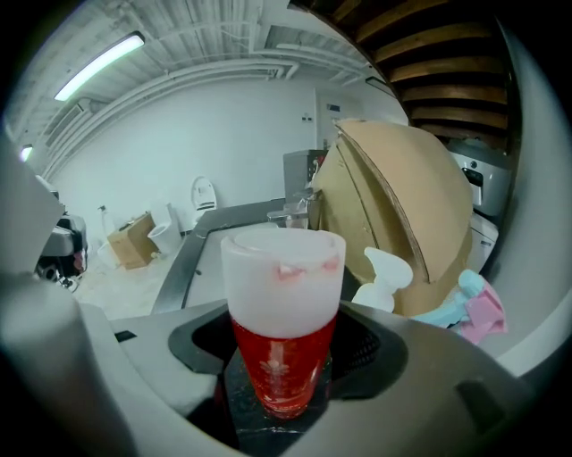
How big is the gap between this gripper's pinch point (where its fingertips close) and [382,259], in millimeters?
102

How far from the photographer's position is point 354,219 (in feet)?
0.801

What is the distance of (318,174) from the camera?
342 millimetres

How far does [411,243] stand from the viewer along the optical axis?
12.9 centimetres

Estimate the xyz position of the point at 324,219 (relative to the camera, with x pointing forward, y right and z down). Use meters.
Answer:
(0.390, 0.111, -0.034)

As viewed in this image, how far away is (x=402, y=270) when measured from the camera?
0.099 meters

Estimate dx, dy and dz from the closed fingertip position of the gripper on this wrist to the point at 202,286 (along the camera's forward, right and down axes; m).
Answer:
(0.225, -0.237, 0.106)

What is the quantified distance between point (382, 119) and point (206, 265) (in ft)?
14.052

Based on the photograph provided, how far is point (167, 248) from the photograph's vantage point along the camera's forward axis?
1.703 meters

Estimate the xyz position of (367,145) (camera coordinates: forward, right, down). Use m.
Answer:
(0.142, 0.104, -0.110)

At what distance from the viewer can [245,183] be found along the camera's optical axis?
2.201m

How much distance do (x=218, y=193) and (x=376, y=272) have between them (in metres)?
2.464

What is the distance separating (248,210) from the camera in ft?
2.454

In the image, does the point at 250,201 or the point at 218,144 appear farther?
the point at 250,201

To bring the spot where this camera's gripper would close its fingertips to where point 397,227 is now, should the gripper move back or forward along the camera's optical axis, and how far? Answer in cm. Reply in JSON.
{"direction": "forward", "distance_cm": 5.6}

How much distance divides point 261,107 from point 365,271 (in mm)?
2609

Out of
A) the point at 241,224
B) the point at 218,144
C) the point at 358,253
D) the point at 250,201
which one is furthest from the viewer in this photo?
the point at 250,201

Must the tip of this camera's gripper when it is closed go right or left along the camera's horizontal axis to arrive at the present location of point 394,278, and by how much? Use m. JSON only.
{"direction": "right", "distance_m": 0.104}

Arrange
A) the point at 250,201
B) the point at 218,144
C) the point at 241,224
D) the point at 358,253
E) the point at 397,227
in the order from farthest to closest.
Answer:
the point at 250,201 → the point at 218,144 → the point at 241,224 → the point at 358,253 → the point at 397,227

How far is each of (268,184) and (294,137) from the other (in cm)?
96.2

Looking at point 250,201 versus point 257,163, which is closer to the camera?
point 257,163

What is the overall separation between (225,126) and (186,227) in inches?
73.77

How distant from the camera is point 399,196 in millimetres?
127

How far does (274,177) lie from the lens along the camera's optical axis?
232.0cm

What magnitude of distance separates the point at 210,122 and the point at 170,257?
2.232 metres

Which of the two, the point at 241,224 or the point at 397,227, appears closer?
the point at 397,227

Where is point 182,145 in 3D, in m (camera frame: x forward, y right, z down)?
(1.592, -1.653, -1.340)
